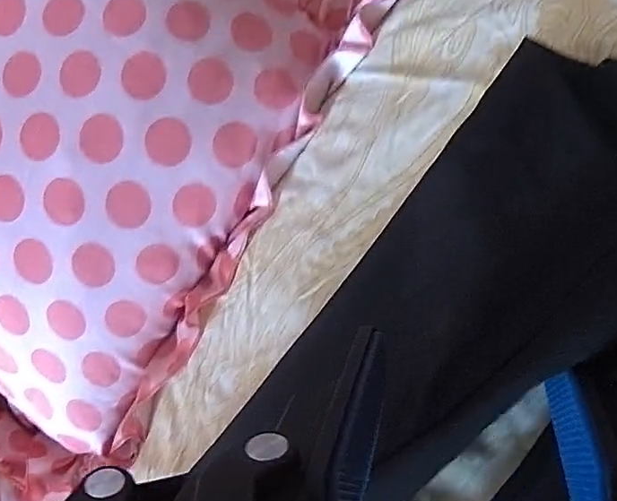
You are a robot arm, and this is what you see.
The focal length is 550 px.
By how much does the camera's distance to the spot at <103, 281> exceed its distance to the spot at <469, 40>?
11.1 cm
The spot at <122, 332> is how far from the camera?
35.3 cm
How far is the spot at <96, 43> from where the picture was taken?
30.9 cm
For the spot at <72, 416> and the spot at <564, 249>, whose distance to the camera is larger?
the spot at <72, 416>
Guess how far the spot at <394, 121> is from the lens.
25.0 cm
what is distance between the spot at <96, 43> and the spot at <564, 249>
29.6 cm
